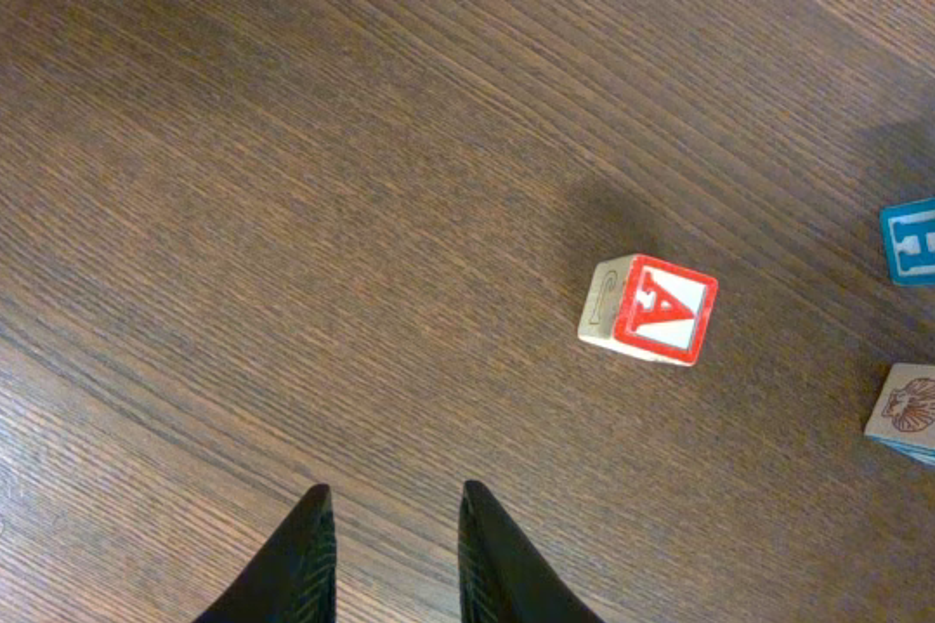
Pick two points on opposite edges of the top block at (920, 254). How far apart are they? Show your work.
Actual span ≈ 3.0 cm
Endpoints: (917, 202), (923, 284)
Apparent span = √((923 - 917)² + (284 - 202)²) = 82 px
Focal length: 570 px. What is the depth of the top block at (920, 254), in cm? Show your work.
Depth = focal length · actual span / apparent span = 570 · 3.0 / 82 = 20.9 cm
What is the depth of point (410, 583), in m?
0.205
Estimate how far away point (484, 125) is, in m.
0.210
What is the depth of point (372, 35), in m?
0.208
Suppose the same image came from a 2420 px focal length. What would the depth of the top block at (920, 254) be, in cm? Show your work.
Depth = focal length · actual span / apparent span = 2420 · 3.0 / 82 = 88.5 cm
